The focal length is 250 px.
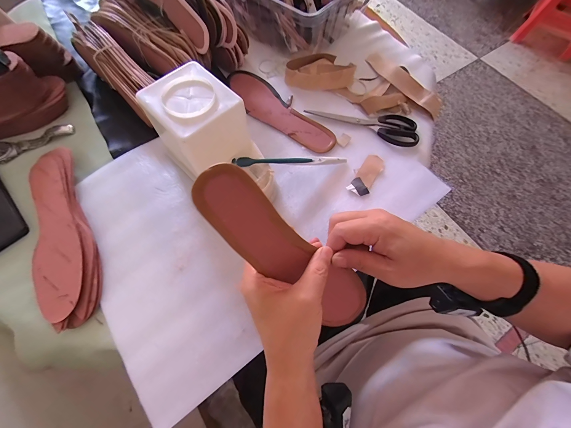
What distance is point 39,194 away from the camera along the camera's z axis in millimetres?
378

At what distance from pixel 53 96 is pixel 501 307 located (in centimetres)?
75.2

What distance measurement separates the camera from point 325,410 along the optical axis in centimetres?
29.3

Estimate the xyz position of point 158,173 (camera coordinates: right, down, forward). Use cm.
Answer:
(-20.4, -6.5, 40.3)

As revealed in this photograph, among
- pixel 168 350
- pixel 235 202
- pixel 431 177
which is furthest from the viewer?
pixel 431 177

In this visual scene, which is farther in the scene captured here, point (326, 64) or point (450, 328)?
point (326, 64)

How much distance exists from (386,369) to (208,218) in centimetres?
31.2

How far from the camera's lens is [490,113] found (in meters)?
1.37

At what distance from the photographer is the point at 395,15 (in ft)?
5.49

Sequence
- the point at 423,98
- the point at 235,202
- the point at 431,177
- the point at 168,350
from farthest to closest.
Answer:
the point at 423,98 → the point at 431,177 → the point at 168,350 → the point at 235,202

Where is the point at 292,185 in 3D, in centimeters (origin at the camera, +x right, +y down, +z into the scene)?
(1.1, -4.5, 39.4)

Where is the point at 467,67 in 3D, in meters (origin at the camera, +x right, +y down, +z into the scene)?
(1.077, -0.867, 1.489)

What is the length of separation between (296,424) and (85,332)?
0.30 m

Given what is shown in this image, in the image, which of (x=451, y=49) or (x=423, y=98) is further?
(x=451, y=49)

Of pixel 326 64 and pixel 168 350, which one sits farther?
pixel 326 64

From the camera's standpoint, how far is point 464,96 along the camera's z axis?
1409 mm

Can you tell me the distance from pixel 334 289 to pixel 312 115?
30.2 centimetres

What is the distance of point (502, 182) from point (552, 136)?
0.46 m

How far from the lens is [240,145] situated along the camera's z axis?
0.36m

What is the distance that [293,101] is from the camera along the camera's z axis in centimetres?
46.4

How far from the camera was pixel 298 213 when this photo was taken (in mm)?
377

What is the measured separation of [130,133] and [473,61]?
1914 millimetres

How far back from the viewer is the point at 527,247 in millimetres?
1094
